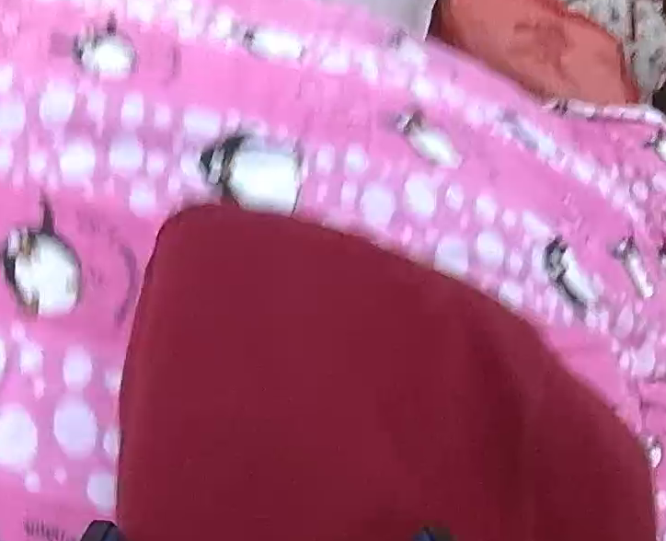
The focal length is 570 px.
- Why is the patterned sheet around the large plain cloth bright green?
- The patterned sheet is pink, not green.
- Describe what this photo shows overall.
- A large, plain dark red piece of fabric lies on pink bedding printed with penguins and pale dots. An orange-red fabric item, possibly a pillow, is near the top right. The picture is somewhat blurry.
- The dark red garment seen at (366, 515) and pixel (162, 435): distance, in centimetres? Format: JSON
- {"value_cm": 5.8}
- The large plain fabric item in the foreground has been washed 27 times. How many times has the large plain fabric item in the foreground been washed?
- It has been washed 27 times.
- From the camera, how far is the dark red garment seen at (366, 515), in centimetres? Format: JSON
- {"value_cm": 13.4}
- farther from camera: pixel (415, 482) or pixel (643, 83)? Format: JSON
- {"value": "pixel (643, 83)"}
- If I drew a straight line from pixel (392, 424) to pixel (271, 413), how long would it be, in centimetres? Format: JSON
- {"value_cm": 3.5}
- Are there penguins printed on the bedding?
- Yes, there are several.
